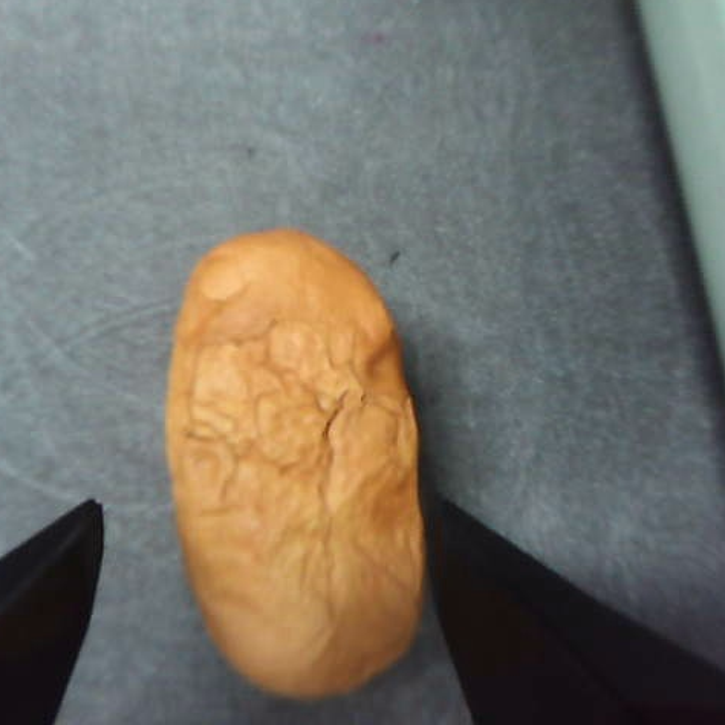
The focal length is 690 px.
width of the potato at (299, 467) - 4.6 cm.
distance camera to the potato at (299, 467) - 12.2 cm.
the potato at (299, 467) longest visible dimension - 8.6 cm.
